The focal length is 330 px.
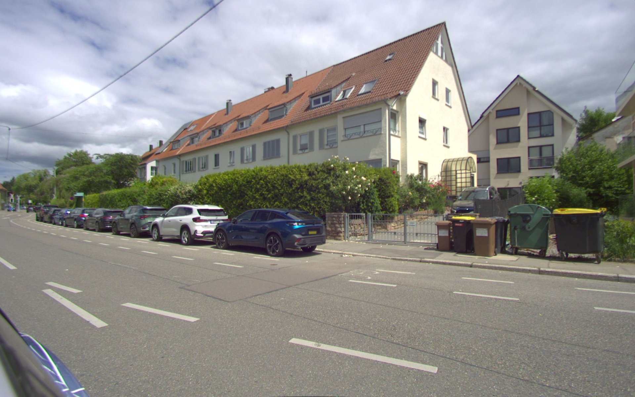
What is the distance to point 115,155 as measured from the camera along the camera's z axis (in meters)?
39.0

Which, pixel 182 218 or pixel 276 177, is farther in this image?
pixel 276 177

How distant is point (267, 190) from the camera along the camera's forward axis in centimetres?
1601

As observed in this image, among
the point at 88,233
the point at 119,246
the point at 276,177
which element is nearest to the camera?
the point at 119,246

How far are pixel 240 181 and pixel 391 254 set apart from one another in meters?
9.46

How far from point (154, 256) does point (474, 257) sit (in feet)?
30.9

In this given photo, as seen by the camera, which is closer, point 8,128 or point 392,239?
point 392,239

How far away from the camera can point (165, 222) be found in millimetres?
14321

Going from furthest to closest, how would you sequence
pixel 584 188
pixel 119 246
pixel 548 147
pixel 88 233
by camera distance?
pixel 548 147
pixel 584 188
pixel 88 233
pixel 119 246

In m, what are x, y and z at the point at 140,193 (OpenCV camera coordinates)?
(-16.00, -0.35, 30.68)

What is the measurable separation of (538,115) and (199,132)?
34.9 metres

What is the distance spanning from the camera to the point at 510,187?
30.5 meters

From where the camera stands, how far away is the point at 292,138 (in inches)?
1038

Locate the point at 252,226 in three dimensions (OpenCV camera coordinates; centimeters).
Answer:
(-199, 93, 1095)

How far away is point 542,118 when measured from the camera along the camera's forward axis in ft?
98.1

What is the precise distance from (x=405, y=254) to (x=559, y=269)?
3.75 metres

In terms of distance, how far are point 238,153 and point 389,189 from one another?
1944 cm

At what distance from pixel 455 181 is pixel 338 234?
41.8 feet

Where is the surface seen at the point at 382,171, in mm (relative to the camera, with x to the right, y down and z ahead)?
(3504, -1252, 16653)

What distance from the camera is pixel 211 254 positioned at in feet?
36.3

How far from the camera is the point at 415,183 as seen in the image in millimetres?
19471

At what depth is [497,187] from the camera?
31.1m

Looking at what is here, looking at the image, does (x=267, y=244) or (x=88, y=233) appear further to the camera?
(x=88, y=233)
